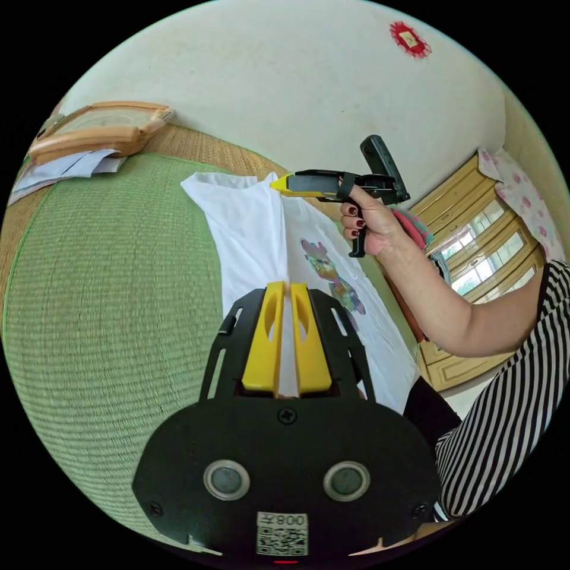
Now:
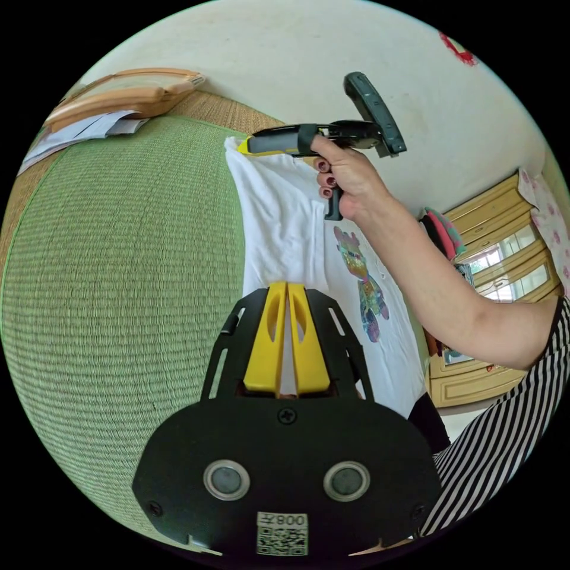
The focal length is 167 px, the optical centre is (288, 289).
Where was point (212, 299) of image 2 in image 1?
[201, 311]
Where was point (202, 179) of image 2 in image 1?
[180, 213]
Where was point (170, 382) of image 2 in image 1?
[173, 384]
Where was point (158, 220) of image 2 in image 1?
[148, 251]
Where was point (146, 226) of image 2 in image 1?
[140, 257]
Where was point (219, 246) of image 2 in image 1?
[202, 268]
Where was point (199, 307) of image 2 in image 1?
[191, 319]
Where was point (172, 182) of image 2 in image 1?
[155, 217]
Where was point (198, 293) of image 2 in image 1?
[188, 307]
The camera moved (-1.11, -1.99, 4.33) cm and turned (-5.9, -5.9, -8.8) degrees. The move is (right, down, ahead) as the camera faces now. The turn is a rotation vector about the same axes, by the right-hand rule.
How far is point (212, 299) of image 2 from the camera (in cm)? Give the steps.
Same point in image 1: (201, 311)
Lens distortion: too large to triangulate
Depth ≈ 18.6 cm
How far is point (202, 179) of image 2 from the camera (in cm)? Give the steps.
Same point in image 1: (180, 213)
Lens distortion: too large to triangulate
Depth ≈ 22.3 cm
